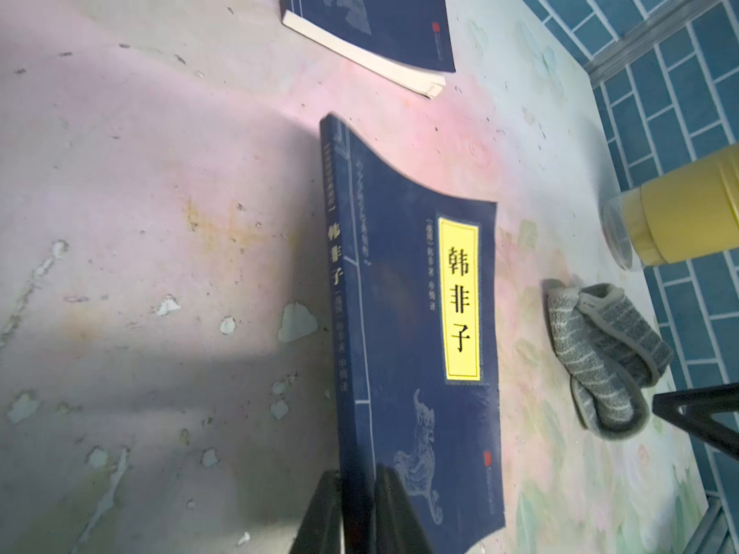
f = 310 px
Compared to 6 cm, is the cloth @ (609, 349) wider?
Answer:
yes
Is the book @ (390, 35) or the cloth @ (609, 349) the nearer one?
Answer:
book
